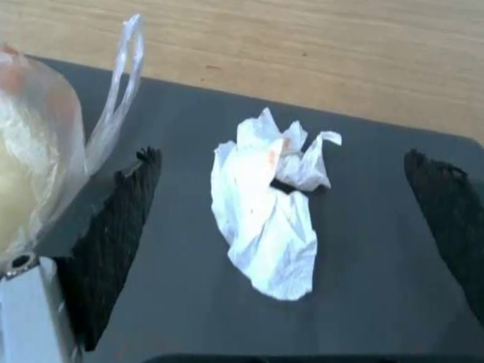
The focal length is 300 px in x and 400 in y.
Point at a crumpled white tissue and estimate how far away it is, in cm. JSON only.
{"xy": [270, 210], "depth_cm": 16.2}
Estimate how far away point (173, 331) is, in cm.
15.3
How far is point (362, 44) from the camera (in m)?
0.273
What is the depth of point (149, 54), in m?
0.241
